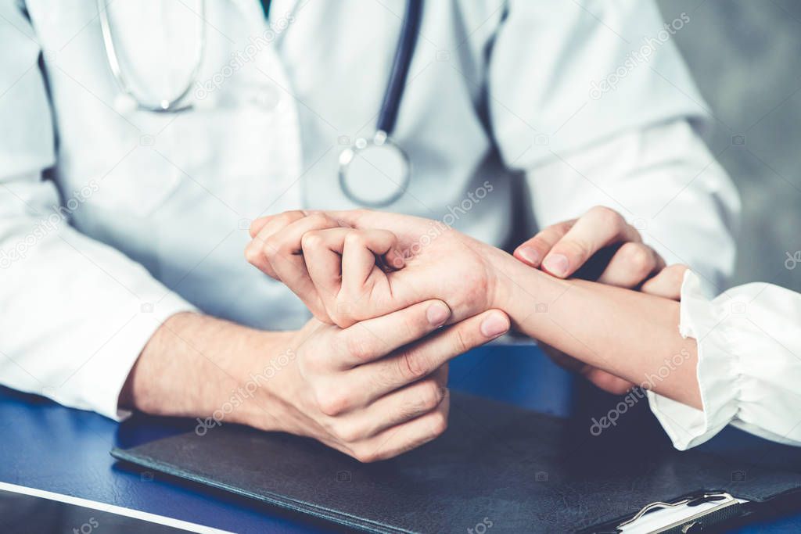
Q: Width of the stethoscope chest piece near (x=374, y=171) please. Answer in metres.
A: 0.045 metres
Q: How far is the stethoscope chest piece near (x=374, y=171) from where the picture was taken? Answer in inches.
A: 27.7 inches
